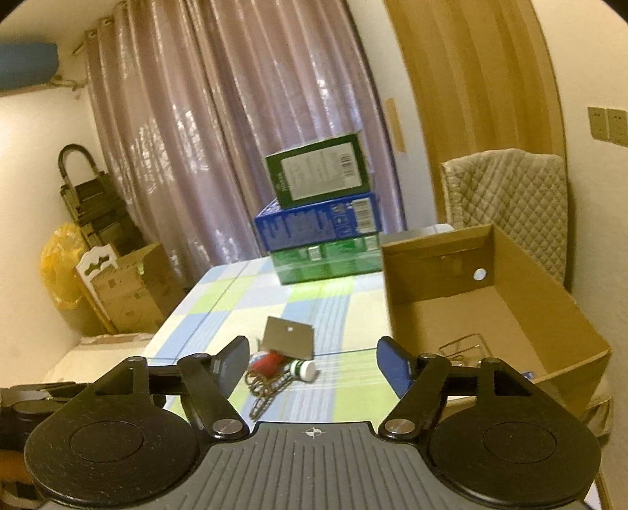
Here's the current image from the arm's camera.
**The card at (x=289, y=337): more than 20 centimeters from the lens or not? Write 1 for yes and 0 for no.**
1

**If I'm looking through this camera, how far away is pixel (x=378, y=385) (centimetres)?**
39.2 centimeters

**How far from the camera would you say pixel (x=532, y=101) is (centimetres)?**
57.1 centimeters

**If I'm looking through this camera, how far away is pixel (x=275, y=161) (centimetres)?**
58.8 centimeters

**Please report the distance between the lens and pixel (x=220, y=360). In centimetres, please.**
10.4 centimeters

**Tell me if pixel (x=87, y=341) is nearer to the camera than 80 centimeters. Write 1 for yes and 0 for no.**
0

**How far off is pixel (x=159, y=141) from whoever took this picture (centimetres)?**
156.3 centimeters

